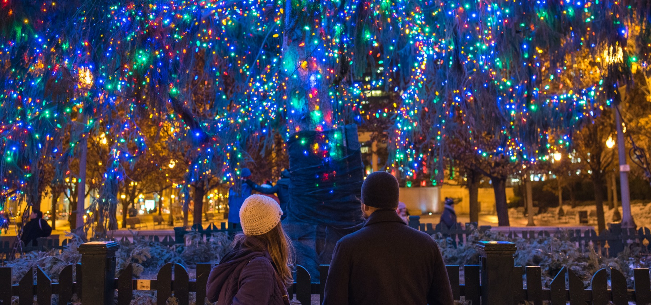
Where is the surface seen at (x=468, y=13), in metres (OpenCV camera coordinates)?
(2.12, -2.05, 7.04)

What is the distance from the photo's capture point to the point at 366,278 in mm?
2609

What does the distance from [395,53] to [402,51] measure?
12.1 inches

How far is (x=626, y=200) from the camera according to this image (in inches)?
585

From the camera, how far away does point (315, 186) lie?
6906 millimetres

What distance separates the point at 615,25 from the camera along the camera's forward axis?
6.74 metres

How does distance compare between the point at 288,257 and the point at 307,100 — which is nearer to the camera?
the point at 288,257

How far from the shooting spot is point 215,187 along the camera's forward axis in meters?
24.2

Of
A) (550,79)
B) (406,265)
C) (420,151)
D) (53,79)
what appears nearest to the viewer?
(406,265)

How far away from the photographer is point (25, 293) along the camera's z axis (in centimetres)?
449

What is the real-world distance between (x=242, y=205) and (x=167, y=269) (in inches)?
77.8

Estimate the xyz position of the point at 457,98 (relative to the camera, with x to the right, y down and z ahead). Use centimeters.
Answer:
(247, -101, 891)

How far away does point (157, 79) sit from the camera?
18.7ft

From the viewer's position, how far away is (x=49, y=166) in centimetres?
2308

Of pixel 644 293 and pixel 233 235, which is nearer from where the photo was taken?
pixel 644 293

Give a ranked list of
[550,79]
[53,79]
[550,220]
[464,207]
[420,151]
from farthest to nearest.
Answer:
1. [464,207]
2. [550,220]
3. [420,151]
4. [550,79]
5. [53,79]

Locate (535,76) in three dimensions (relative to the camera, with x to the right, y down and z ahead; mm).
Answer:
(4438, -1610, 10055)

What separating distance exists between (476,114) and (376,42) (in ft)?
7.89

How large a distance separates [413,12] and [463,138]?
11432mm

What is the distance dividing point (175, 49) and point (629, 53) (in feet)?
23.0

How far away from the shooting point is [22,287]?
4.49 meters

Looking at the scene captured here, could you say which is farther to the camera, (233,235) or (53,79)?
(233,235)

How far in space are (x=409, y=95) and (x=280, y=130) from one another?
3450 millimetres
